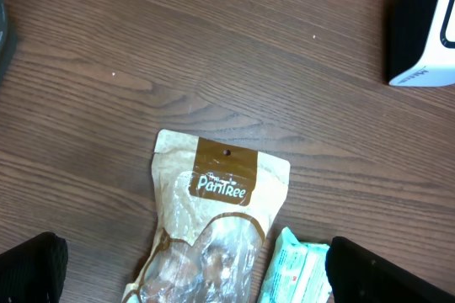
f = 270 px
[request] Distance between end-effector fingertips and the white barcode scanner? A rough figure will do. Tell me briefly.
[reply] Roughly 33 cm.
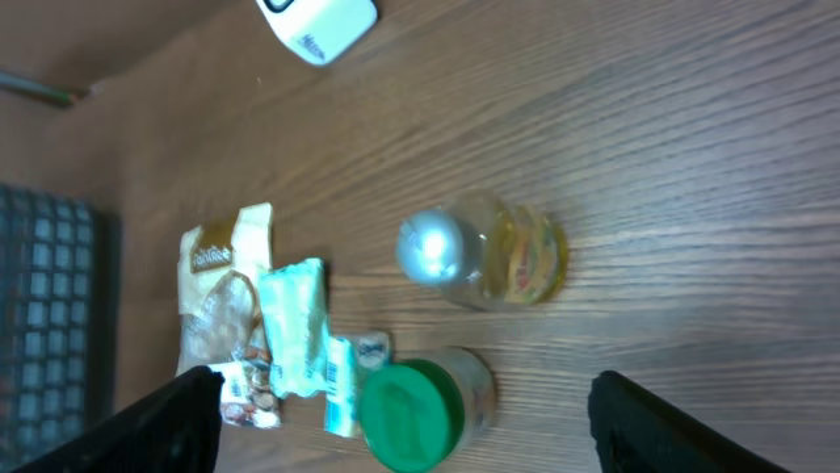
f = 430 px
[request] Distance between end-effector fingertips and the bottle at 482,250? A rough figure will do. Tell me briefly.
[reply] Roughly 10 cm.
